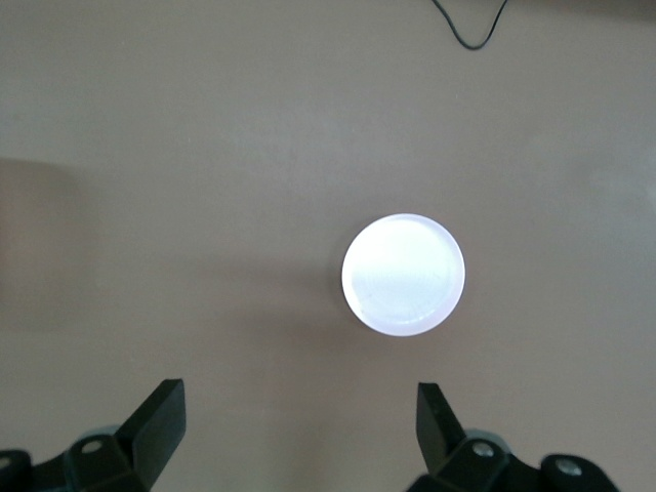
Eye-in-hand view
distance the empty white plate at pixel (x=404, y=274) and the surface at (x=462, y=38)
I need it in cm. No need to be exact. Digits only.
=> 36
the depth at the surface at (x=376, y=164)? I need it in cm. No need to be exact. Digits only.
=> 59
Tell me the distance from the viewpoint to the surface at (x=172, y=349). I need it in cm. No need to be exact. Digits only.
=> 62
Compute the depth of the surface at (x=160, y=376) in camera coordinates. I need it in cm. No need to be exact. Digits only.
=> 62
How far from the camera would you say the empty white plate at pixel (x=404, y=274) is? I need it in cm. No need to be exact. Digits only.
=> 61
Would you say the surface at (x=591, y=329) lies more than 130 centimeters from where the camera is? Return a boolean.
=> False
